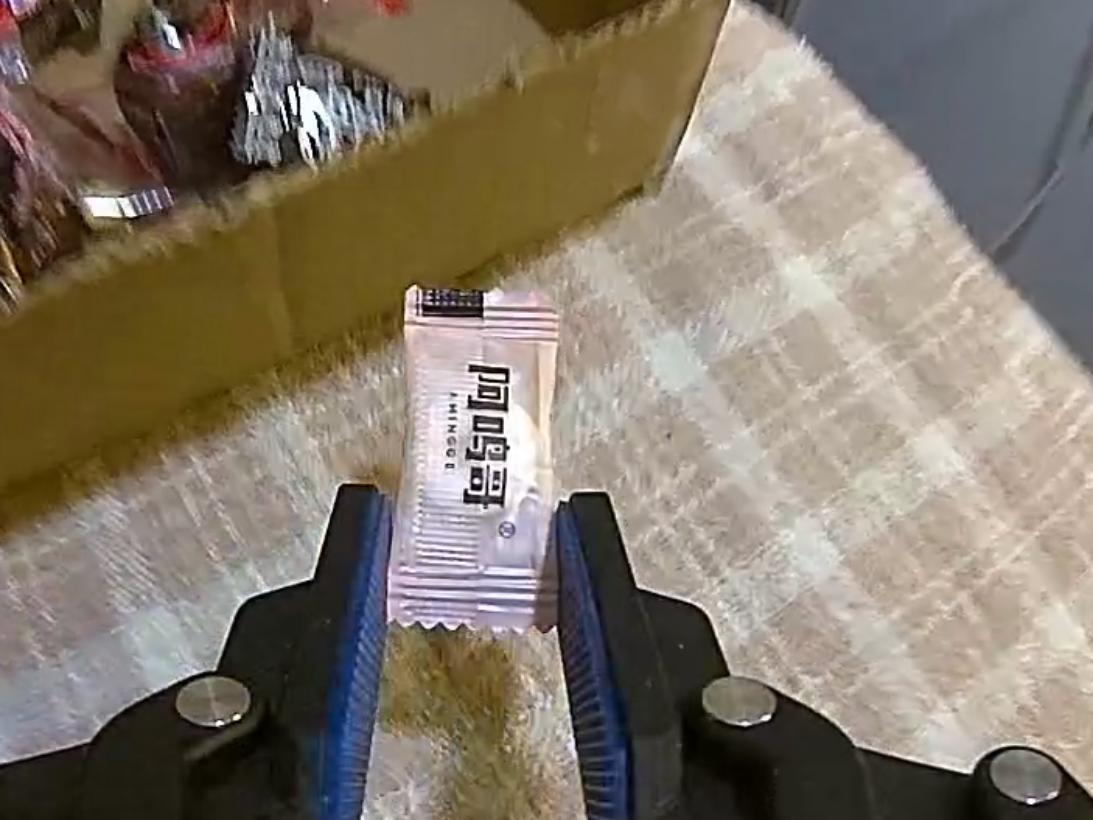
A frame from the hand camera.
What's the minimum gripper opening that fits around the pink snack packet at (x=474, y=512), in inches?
approx. 0.8 inches

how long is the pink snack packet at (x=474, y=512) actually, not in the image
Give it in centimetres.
approx. 5.1 centimetres

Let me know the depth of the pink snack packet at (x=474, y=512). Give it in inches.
approx. 5.3 inches

